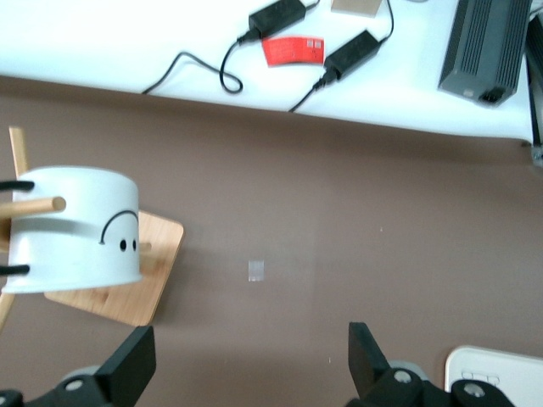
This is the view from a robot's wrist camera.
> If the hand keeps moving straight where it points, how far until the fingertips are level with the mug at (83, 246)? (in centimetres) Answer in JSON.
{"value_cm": 6.8}
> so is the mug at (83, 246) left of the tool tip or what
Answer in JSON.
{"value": true}
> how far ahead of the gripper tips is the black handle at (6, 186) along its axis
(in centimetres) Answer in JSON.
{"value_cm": 5.6}
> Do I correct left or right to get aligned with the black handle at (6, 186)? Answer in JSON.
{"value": "left"}
